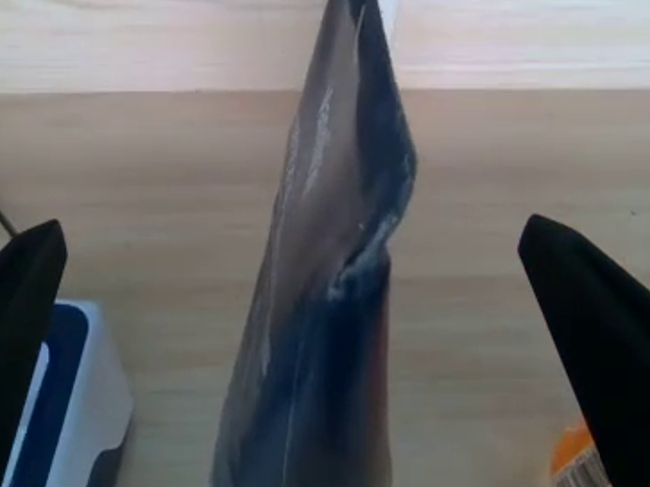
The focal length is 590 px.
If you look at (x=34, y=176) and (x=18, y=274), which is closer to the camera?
(x=18, y=274)

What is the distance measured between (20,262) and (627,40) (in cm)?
49.9

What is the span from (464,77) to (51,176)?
0.33 metres

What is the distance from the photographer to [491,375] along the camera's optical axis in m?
0.29

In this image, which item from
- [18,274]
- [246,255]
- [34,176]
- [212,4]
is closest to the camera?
[18,274]

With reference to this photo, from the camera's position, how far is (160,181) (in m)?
0.38

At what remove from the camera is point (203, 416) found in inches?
9.89

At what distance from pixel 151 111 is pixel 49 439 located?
321mm

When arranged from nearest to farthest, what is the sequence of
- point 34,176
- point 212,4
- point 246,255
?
point 246,255 < point 34,176 < point 212,4

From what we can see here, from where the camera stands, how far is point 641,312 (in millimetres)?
98

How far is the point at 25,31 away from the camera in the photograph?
425 millimetres

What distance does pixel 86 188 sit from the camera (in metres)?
0.37

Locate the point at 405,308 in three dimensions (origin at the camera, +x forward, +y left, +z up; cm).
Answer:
(31.5, -4.1, -3.5)

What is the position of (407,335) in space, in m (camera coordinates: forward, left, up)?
(0.301, -0.040, -0.047)

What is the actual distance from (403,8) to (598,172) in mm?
182

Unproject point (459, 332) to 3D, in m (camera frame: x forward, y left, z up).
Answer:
(0.306, -0.066, -0.045)

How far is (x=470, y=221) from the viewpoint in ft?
1.22

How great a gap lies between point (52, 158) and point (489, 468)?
1.075 feet

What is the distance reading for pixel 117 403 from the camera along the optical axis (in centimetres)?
21.8

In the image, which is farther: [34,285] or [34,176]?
[34,176]

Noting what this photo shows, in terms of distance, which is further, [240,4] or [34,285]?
[240,4]

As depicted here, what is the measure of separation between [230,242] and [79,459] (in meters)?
0.18

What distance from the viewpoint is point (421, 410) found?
0.877 feet
